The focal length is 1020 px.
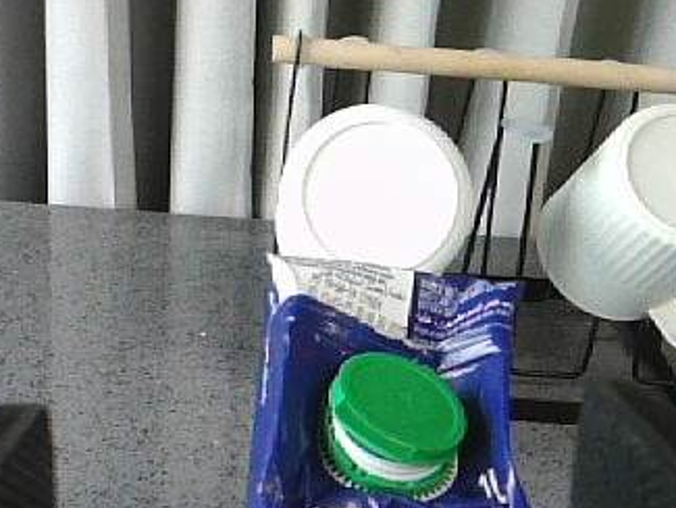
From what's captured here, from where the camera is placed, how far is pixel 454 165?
0.443 metres

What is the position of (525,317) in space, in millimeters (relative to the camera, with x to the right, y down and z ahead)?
(112, 38, 614)

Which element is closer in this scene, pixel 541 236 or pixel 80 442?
pixel 80 442

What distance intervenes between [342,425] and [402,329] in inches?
1.53

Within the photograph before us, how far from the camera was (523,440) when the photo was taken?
52.0 cm

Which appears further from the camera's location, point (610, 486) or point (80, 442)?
point (80, 442)

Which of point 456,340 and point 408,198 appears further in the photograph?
point 408,198

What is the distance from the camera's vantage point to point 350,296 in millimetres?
242

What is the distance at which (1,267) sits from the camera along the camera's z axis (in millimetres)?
621

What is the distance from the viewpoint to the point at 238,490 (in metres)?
0.473

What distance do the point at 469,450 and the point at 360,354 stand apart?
30 millimetres

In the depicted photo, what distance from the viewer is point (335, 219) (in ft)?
1.454

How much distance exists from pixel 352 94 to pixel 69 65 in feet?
0.592

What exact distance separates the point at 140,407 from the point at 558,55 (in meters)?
0.333

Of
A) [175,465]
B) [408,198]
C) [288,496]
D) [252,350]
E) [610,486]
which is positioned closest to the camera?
[610,486]

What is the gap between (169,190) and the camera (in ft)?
2.344

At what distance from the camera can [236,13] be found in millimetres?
628

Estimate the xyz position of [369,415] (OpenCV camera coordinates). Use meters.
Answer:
(0.006, 0.033, 0.209)

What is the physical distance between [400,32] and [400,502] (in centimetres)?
46.6

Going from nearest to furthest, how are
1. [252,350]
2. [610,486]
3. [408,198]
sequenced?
[610,486]
[408,198]
[252,350]

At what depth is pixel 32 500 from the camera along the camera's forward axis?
4.20 inches

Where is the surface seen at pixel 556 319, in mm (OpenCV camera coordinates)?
(130, 39, 615)

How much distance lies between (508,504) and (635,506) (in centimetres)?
11.2
